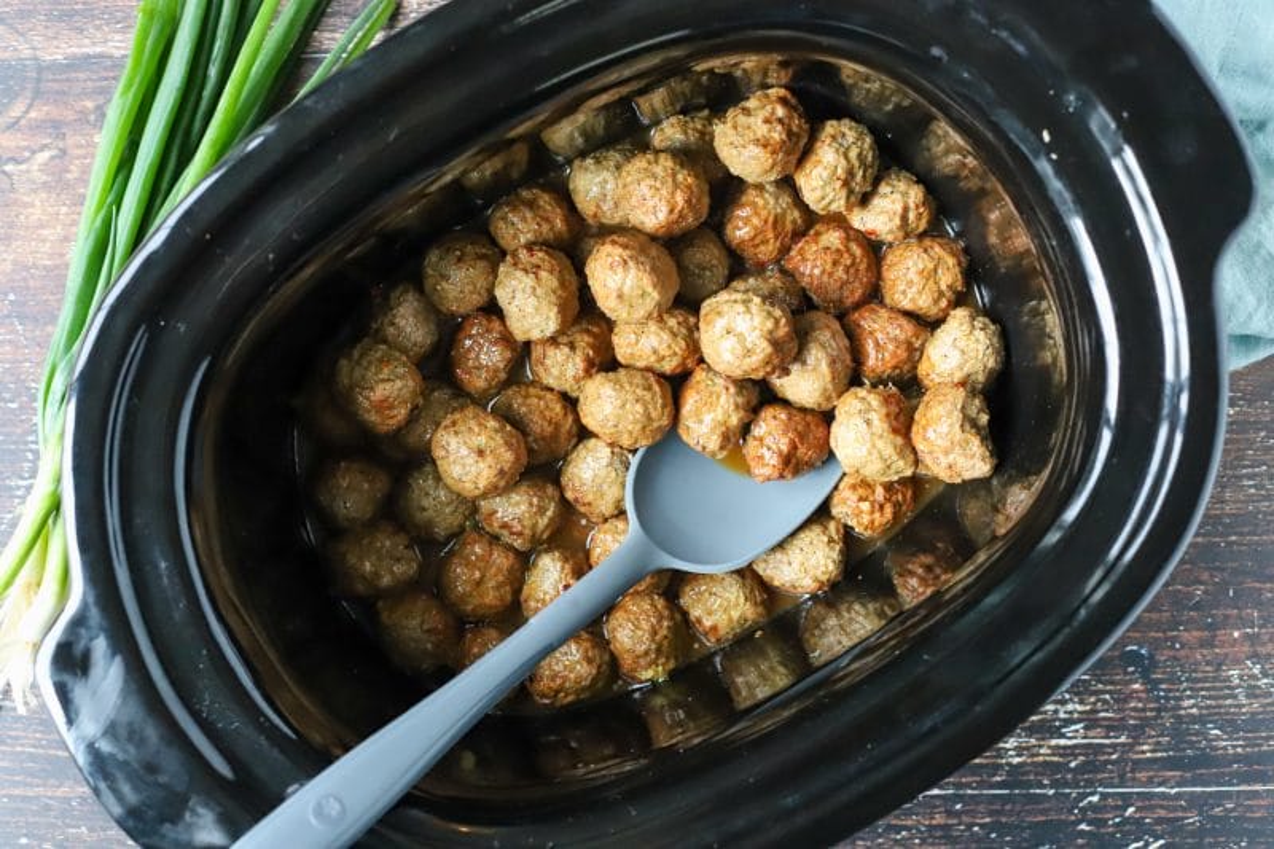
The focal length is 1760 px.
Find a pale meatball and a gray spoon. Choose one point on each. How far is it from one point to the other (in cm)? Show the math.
Pale meatball: at (953, 434), depth ≈ 56.7 cm
Gray spoon: at (656, 539), depth ≈ 57.8 cm
Offset across the image ≈ 10.1 cm
Depth offset = 57.8 - 56.7 = 1.1 cm
Straight-line distance = √(offset across the image² + depth offset²) = √(10.1² + 1.1²) = 10.2 cm
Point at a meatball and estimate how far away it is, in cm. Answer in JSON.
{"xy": [478, 453], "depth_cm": 56.9}
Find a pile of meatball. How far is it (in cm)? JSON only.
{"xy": [644, 365], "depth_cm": 58.5}
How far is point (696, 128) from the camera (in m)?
0.579
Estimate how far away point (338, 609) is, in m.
0.586
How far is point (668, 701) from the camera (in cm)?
58.3
